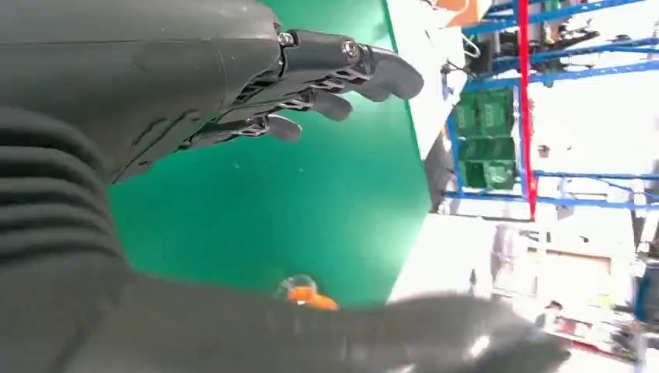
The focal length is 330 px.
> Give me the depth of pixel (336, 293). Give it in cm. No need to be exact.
Somewhere near 66 centimeters.
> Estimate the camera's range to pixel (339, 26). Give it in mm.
It's 626 millimeters away.
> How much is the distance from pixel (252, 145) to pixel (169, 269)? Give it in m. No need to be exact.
About 0.20 meters apart.
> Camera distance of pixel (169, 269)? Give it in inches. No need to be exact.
Its depth is about 15 inches.
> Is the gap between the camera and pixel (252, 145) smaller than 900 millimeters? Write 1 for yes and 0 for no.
1
